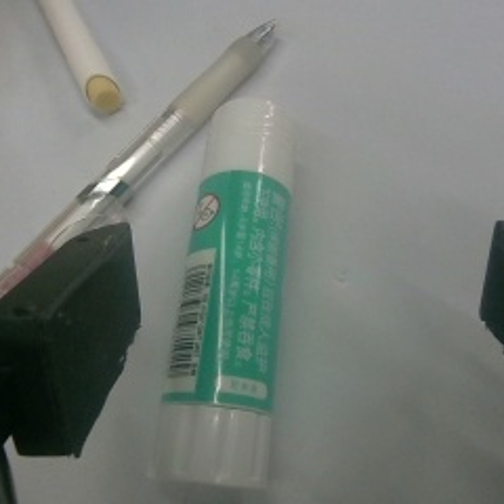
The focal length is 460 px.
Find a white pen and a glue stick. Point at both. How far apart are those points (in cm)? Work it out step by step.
White pen: pixel (91, 72), depth ≈ 16.0 cm
Glue stick: pixel (213, 444), depth ≈ 8.9 cm
Difference across the image ≈ 11.4 cm
Depth difference = 16.0 - 8.9 = 7.1 cm
Total distance = √(difference across the image² + depth difference²) = √(11.4² + 7.1²) = 13.4 cm
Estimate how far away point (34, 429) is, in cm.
6.7
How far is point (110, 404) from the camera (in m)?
0.118
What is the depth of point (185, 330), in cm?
10.0
